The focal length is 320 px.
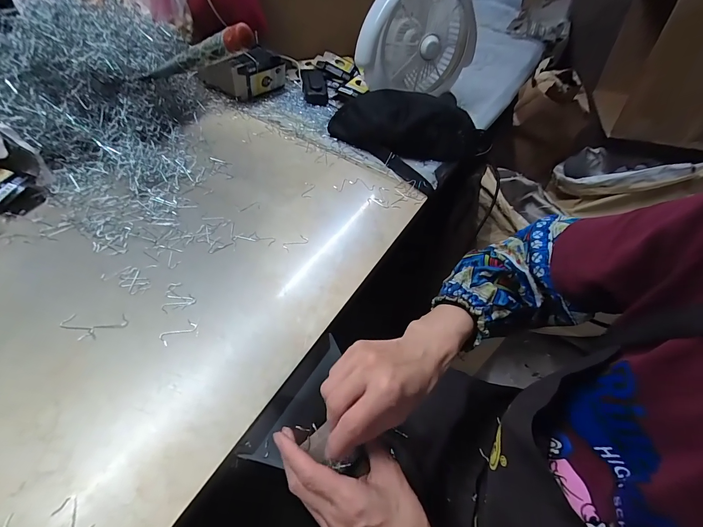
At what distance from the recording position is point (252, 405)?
31.0 centimetres

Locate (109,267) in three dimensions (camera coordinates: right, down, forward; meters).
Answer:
(-0.294, 0.005, 0.386)

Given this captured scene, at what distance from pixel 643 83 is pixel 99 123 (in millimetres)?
1118

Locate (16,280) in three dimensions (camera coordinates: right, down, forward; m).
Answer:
(-0.379, 0.019, 0.362)

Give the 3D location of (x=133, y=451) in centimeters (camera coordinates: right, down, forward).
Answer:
(-19.0, 16.4, 27.8)

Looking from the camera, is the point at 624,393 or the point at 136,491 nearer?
the point at 624,393

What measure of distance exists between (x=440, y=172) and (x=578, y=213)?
0.53 metres

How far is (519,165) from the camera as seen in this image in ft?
3.06

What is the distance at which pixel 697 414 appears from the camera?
18.4 cm

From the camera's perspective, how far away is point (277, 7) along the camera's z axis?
2.459 feet

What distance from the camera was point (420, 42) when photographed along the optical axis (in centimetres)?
60.2

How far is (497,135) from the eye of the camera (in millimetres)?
860

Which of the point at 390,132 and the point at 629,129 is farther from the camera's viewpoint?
the point at 629,129

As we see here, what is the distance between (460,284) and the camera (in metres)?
0.35

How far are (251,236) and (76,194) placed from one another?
260 mm

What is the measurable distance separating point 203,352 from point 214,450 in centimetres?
9.7

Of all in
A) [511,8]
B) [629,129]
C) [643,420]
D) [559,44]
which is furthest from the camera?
[511,8]

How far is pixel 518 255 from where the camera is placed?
366 mm

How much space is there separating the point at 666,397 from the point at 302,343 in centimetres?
29.9

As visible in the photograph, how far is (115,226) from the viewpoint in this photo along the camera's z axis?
42.4cm

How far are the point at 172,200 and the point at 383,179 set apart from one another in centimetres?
33.1

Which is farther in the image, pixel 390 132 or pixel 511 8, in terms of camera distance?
pixel 511 8

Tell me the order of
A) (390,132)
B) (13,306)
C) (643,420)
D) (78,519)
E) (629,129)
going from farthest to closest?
(629,129) > (390,132) > (13,306) > (78,519) > (643,420)
